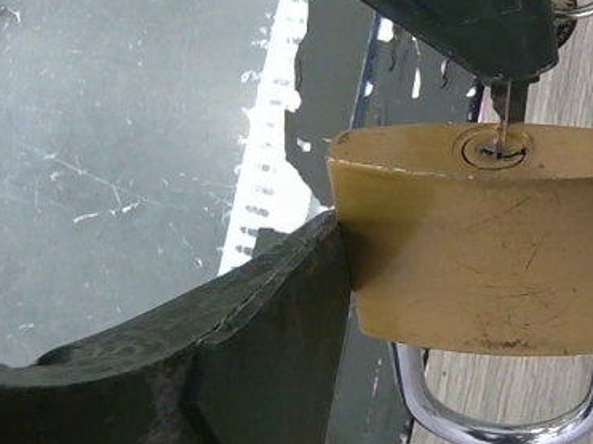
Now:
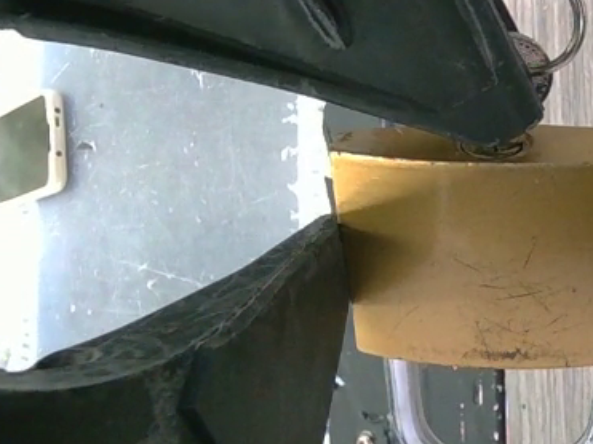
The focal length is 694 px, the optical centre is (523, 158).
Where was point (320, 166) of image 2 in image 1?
[282, 98]
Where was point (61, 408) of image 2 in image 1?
on the gripper
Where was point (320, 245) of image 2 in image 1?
on the gripper
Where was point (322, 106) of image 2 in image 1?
[298, 38]
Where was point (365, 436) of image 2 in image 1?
hidden
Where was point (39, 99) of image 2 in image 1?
out of view
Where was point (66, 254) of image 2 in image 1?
out of view
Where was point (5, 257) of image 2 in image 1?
out of view
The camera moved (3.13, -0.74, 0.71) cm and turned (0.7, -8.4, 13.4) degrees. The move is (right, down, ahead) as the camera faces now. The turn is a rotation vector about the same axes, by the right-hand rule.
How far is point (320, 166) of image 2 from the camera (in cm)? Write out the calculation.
In image 1: (282, 98)
Lens distortion: small
Without the rotation = (282, 98) rotated by (-0.7, 8.4, -13.4) degrees = (385, 152)
Parallax in x = 385 − 320 = 65 px
Pixels from centre = 385 − 523 = -138 px
Depth = (focal length × move right − pixels from centre × move ahead) ÷ parallax = (694 × 3.13 − (-138) × 0.71) ÷ 65 = (2172.22 − (-97.98)) ÷ 65 = 2270.2 ÷ 65 = 34.9 cm
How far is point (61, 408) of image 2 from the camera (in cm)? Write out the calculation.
In image 1: it moves with the camera, so can't triangulate
Estimated depth ≈ 5.2 cm
